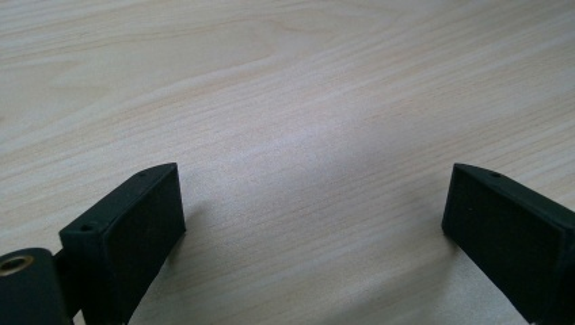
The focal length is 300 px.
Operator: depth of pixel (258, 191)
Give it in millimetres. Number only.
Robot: 124
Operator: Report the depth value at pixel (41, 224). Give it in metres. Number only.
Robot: 0.117
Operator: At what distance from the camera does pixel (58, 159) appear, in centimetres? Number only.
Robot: 13.0
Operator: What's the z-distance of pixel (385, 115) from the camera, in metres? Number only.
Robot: 0.142
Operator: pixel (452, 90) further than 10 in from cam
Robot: No
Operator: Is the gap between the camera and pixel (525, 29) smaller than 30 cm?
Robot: Yes
